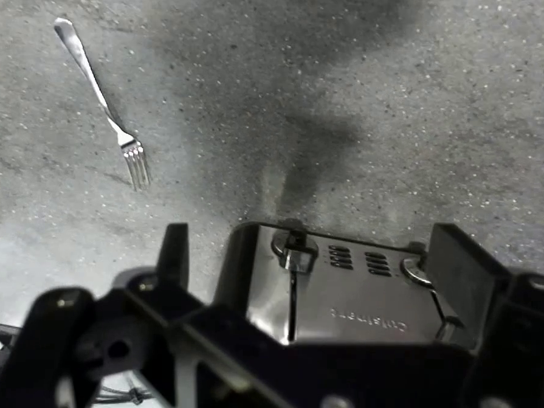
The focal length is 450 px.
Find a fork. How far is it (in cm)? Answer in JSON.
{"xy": [132, 148], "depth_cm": 50.5}
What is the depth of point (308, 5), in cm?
40.5
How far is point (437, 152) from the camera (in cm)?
46.5
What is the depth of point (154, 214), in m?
0.550
